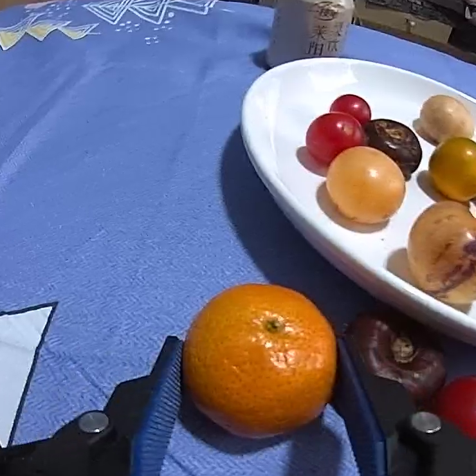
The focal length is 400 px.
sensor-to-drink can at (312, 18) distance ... 26.9 centimeters
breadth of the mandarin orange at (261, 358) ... 4.3 centimeters
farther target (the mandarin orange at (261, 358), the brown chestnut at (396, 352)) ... the brown chestnut
